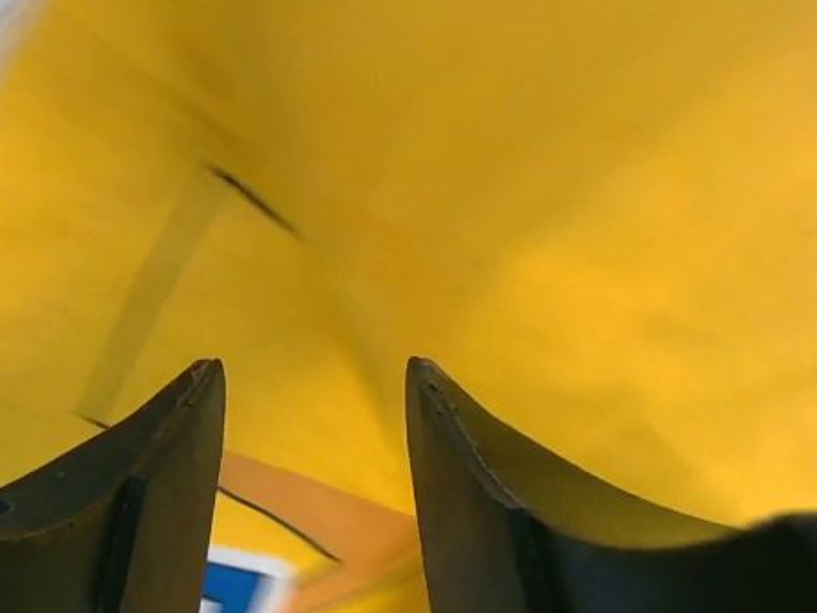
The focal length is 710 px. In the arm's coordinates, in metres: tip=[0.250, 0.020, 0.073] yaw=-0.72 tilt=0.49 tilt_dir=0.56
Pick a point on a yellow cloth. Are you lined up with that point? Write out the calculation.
Yellow cloth: at (548, 94)
Spot straight below the gripper: (282, 268)
Error right in the picture: about 0.072 m
Error up in the picture: about 0.048 m
Picture right, in the arm's axes = (cos(yaw), sin(yaw)) = (cos(-0.72), sin(-0.72)) = (0.752, -0.659)
Picture up, in the arm's axes = (-sin(yaw), cos(yaw)) = (0.659, 0.752)
Move = error right * picture right + error up * picture up = 0.072 * (0.752, -0.659) + 0.048 * (0.659, 0.752) = (0.086, -0.011) m
Target = tip + move = (0.250, 0.020) + (0.086, -0.011) = (0.336, 0.009) m
Length of the move = sqrt(0.086^2 + (-0.011)^2) = 0.087 m
Lined up (within 0.02 m)? 0.087 >= 0.02, so no
